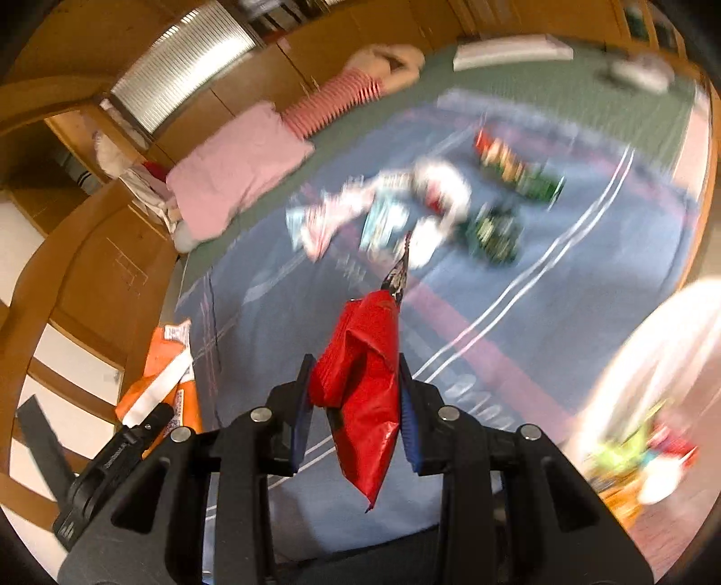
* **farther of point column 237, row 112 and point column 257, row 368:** point column 237, row 112
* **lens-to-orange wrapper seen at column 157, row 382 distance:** 19.6 cm
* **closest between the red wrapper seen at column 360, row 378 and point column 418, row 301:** the red wrapper seen at column 360, row 378
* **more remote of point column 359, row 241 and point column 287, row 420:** point column 359, row 241
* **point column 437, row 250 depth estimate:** 32.6 cm
